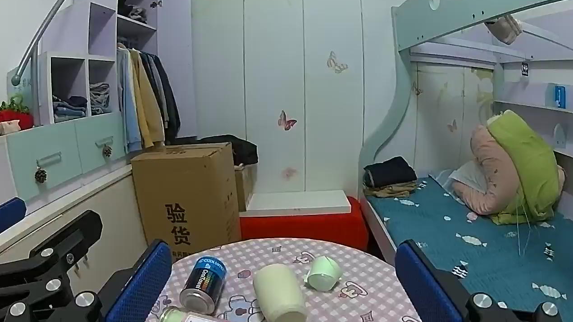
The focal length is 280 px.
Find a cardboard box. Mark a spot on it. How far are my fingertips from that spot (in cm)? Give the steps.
Where the fingertips would meet: at (283, 241), depth ≈ 12.9 cm
Cardboard box: at (245, 174), depth ≈ 168.7 cm
Forward = object depth - fingertip depth = 168.7 - 12.9 = 155.8 cm
Right of the fingertips ≈ -21.9 cm
Down from the fingertips ≈ 2.8 cm
Total distance = √(forward² + right² + down²) = √(155.8² + (-21.9)² + 2.8²) = 157.4 cm
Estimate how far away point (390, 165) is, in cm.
167.7
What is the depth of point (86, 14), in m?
0.93
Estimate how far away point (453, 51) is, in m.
1.59
